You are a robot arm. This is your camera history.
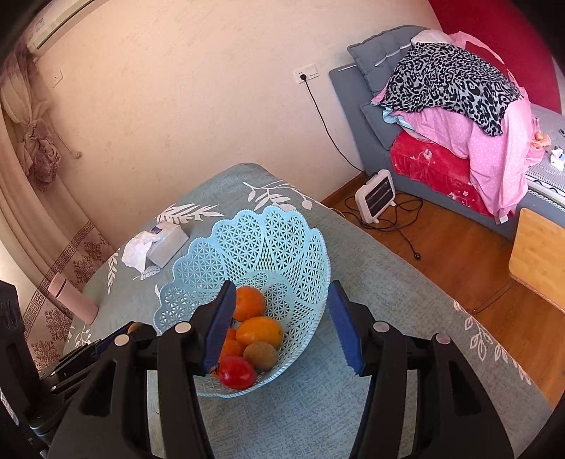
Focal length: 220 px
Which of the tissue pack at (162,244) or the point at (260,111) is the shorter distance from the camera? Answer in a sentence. The tissue pack at (162,244) sits closer.
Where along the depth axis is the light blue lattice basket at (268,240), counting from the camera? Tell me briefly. Estimated at 27.1 cm.
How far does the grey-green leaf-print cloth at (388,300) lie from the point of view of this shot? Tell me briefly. Roughly 17.0 cm.
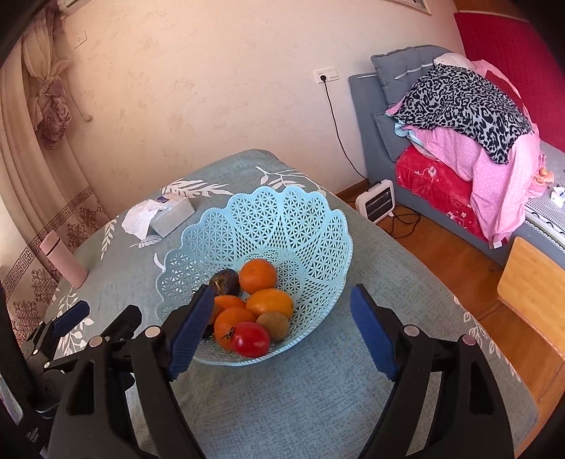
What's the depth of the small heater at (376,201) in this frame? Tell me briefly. Somewhere near 121.7 cm.
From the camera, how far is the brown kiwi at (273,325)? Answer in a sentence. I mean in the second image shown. The brown kiwi at (273,325) sits about 15.8 cm away.
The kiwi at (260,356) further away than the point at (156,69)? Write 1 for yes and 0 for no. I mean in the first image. 0
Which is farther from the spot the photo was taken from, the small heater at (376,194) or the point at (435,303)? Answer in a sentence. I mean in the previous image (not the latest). The small heater at (376,194) is more distant.
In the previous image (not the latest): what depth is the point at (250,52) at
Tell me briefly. Estimated at 91.8 cm.
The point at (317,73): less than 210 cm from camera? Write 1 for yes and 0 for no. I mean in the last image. 1
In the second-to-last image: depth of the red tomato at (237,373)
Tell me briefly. Approximately 12.8 cm.
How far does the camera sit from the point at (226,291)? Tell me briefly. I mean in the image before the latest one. 10.7 cm.
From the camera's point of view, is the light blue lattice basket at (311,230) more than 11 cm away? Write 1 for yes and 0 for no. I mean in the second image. 1
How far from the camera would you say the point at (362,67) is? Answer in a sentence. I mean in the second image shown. Its depth is about 112.5 cm.
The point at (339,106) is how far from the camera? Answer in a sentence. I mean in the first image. I'd estimate 126.4 cm.
